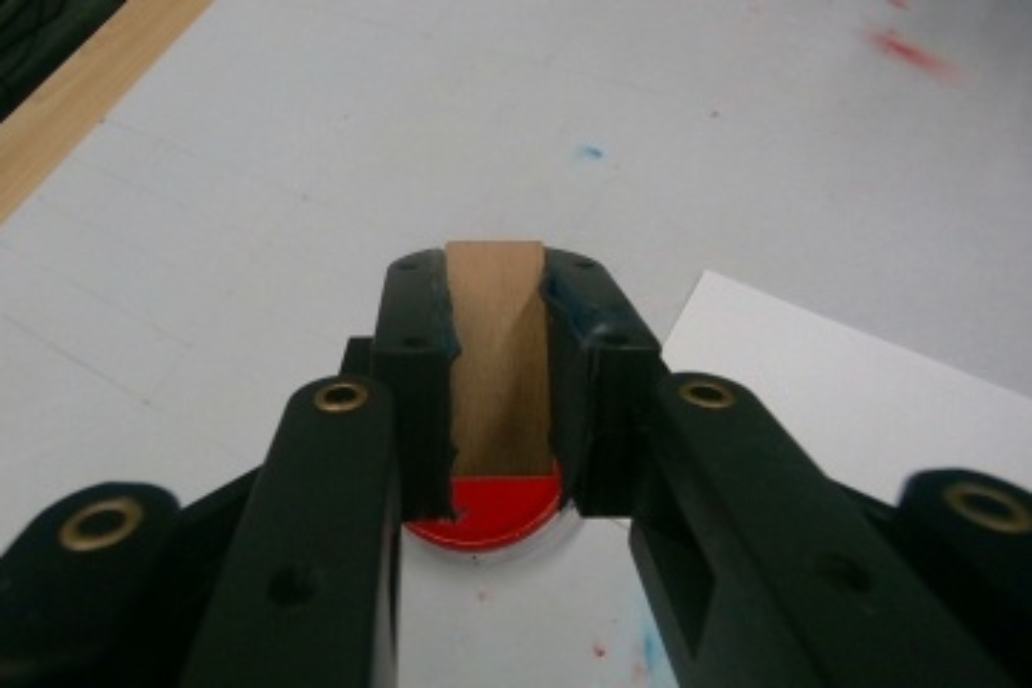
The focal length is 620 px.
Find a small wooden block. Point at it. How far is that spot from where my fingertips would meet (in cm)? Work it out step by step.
Where the fingertips would meet: at (486, 317), depth ≈ 10.8 cm
Small wooden block: at (494, 268), depth ≈ 10.9 cm
Ahead = object depth - fingertip depth = 10.9 - 10.8 = 0.1 cm
Right of the fingertips ≈ 0.1 cm
Down from the fingertips ≈ -0.9 cm
Distance = sqrt(ahead^2 + right^2 + down^2) = sqrt(0.1^2 + 0.1^2 + (-0.9)^2) = 0.9 cm
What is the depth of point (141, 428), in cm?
26.2
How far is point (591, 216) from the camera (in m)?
0.27
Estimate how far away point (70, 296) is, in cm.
30.1
